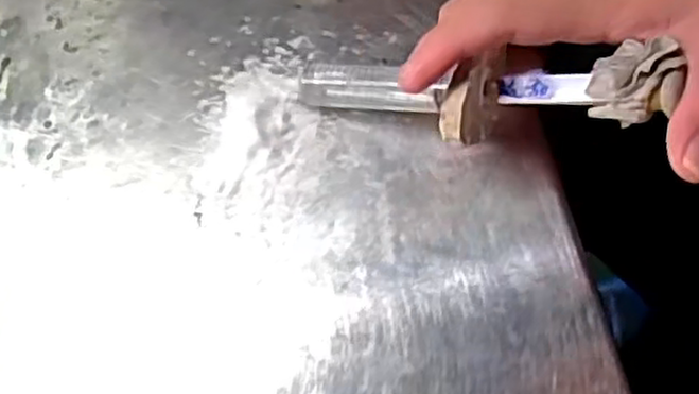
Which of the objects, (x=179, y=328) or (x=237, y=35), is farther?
(x=237, y=35)

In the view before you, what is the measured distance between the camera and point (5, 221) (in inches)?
14.04

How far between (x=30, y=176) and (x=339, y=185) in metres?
0.129

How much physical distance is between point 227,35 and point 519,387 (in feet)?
0.649

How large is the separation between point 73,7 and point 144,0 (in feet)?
0.102

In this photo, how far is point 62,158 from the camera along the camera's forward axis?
1.179ft

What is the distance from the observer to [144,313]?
1.117 ft

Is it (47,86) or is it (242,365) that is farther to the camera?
(47,86)

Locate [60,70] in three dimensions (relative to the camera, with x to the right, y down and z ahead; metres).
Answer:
(-0.125, -0.056, 0.372)

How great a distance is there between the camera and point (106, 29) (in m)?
0.377

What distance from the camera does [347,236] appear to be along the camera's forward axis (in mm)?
337

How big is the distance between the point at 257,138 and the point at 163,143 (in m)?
0.042

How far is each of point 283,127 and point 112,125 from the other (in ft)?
0.240

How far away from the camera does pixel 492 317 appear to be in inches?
12.78

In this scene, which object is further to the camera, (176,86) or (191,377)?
(176,86)

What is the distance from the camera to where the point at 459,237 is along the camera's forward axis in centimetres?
33.5

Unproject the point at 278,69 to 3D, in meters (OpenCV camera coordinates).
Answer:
(-0.031, -0.057, 0.363)

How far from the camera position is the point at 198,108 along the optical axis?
1.184 feet

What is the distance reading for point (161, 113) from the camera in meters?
0.362

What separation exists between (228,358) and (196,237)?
0.168 ft

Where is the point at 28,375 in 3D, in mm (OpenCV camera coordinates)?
(-122, 67, 336)
